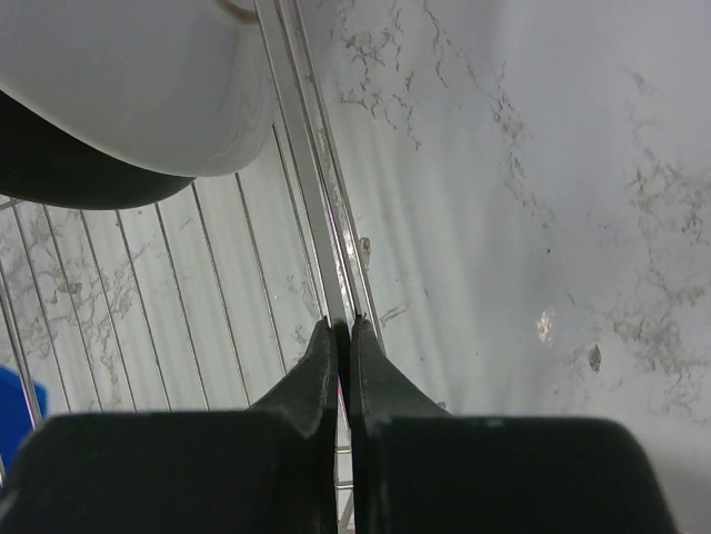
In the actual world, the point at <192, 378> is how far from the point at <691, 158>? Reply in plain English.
Straight-line distance, the point at <192, 378> to the point at <691, 158>: 30.6 centimetres.
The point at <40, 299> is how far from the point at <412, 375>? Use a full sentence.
The real-world distance between the point at <412, 375> and the point at <40, 299> is approximately 29.9 centimetres.
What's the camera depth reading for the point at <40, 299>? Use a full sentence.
Judging by eye, the point at <40, 299> is 34.0 centimetres from the camera.
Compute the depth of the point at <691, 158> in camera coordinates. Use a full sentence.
The estimated depth of the point at <691, 158> from the camera is 18.9 centimetres.
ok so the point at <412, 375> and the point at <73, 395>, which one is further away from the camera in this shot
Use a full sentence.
For the point at <412, 375> versus the point at <73, 395>, the deeper object is the point at <73, 395>.
